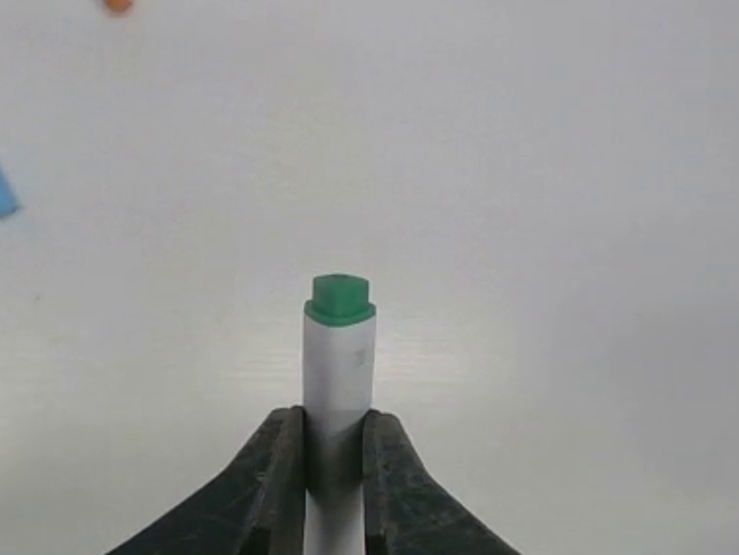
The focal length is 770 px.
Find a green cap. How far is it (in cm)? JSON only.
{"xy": [342, 302], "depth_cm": 13.7}
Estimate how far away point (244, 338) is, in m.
0.33
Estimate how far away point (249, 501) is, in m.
0.10
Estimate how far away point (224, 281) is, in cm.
32.6
